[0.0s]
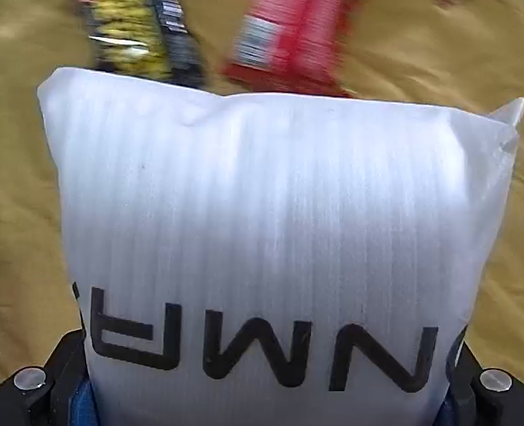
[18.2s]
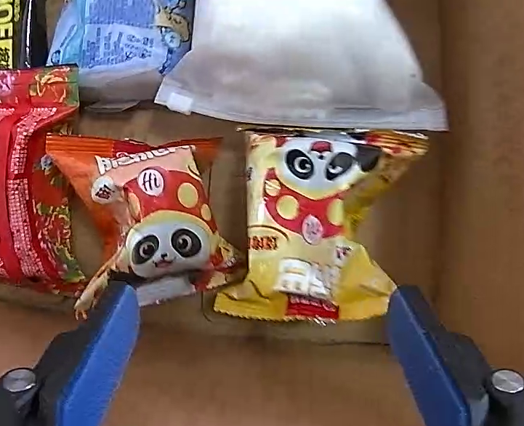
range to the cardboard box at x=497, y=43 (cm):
15
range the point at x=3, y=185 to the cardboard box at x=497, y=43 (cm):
23
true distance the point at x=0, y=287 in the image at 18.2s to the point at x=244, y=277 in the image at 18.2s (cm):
15
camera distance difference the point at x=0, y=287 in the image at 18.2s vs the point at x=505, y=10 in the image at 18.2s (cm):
10
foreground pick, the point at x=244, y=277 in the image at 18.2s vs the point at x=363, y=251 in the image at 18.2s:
point at x=363, y=251 in the image at 18.2s
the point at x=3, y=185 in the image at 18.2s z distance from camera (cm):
19
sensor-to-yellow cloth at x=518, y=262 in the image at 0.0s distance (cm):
23
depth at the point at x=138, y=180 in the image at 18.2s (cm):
17
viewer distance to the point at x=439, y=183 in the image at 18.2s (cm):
21
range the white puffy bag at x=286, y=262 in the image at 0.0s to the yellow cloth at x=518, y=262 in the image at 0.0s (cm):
21
